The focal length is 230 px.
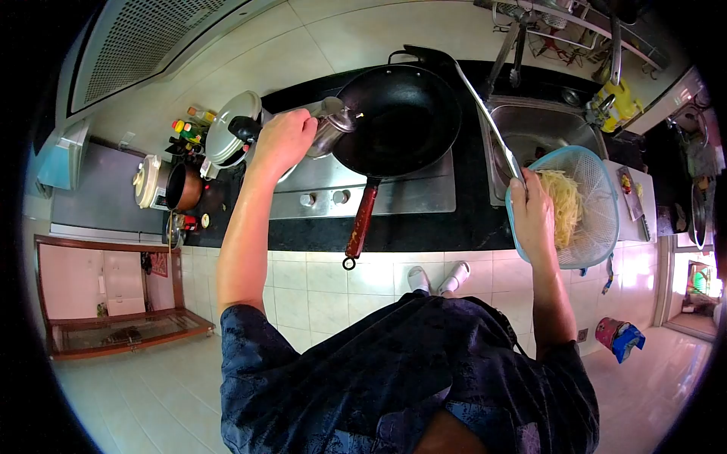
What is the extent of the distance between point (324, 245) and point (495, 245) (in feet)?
1.644

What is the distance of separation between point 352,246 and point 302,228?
304 millimetres

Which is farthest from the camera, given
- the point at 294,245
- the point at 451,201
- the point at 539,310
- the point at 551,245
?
the point at 294,245

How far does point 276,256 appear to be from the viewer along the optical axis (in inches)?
61.63

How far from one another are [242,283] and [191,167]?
1011 mm

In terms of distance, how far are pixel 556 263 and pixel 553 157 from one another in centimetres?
31.5

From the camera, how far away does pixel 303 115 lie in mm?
322

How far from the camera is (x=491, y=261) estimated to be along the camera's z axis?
120.5 cm

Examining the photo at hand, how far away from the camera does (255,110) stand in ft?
1.707

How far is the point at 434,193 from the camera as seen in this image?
624 millimetres

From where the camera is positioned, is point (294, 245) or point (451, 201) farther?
point (294, 245)

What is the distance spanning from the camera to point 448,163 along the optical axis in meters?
0.620

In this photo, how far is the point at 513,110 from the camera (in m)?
0.631

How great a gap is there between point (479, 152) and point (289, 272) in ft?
4.601

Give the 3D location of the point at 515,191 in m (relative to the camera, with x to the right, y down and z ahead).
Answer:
(0.208, -0.054, 0.303)

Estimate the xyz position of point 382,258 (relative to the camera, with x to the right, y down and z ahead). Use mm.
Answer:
(32, 200, 1478)

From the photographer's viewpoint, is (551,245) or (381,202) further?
(381,202)

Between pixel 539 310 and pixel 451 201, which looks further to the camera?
pixel 451 201

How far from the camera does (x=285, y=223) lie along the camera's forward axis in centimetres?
71.7

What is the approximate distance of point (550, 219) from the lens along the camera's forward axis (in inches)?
10.98

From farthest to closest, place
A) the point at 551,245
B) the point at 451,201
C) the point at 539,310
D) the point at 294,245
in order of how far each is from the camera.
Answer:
the point at 294,245 → the point at 451,201 → the point at 539,310 → the point at 551,245

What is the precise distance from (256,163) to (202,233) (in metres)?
0.898

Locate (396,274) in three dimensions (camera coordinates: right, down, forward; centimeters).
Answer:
(11.9, 29.3, 141.3)
